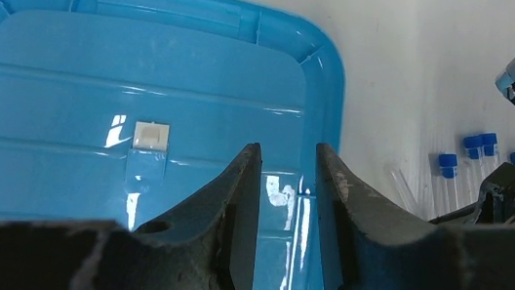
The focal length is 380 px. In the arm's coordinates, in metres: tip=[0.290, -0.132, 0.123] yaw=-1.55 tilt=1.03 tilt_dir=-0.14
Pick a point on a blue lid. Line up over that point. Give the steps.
Blue lid: at (88, 54)
Going straight down, the gripper lands at: (247, 152)
Gap right in the image ≈ -0.098 m
Gap up in the image ≈ 0.059 m
Image right, in the arm's axes = (cos(yaw), sin(yaw)) = (cos(-1.55), sin(-1.55)) = (0.021, -1.000)
Image up, in the arm's axes = (-sin(yaw), cos(yaw)) = (1.000, 0.021)
Move = gap right × image right + gap up × image up = -0.098 × (0.021, -1.000) + 0.059 × (1.000, 0.021) = (0.057, 0.099) m
New position = tip + move = (0.290, -0.132) + (0.057, 0.099) = (0.347, -0.033) m
Length of the move = √(0.057² + 0.099²) = 0.114 m
Lined up before moving (within 0.02 m)? 0.114 ≥ 0.02, so no
